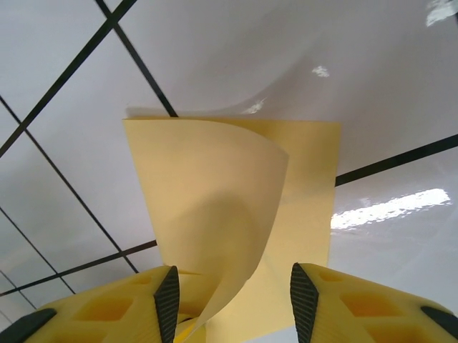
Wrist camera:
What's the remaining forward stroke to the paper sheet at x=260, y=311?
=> Looks like 43 mm.
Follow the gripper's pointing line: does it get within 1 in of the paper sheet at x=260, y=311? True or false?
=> False.
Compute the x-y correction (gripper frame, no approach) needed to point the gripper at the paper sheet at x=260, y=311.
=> It's 16 mm right and 71 mm down in the gripper's frame.
